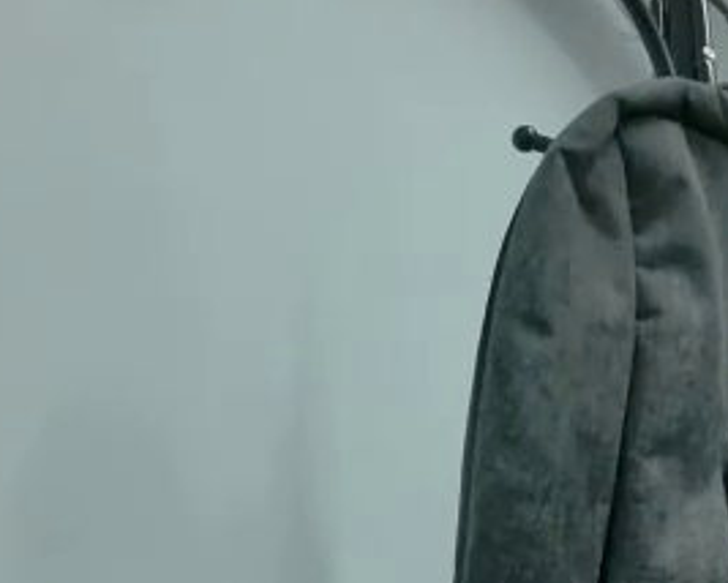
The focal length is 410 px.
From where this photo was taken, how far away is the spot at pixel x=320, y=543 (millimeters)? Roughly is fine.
approx. 640 mm
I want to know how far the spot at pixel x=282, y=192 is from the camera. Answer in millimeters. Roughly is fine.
approx. 825 mm
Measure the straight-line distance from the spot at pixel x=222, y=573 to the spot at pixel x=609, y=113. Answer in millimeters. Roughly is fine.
approx. 735 mm
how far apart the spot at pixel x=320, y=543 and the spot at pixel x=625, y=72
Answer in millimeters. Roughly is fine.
approx. 2221 mm
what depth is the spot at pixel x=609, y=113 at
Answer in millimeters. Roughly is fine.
approx. 140 mm
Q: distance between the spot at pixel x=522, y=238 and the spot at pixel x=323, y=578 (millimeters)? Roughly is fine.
approx. 712 mm
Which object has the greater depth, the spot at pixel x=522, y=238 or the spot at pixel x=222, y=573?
the spot at pixel x=222, y=573
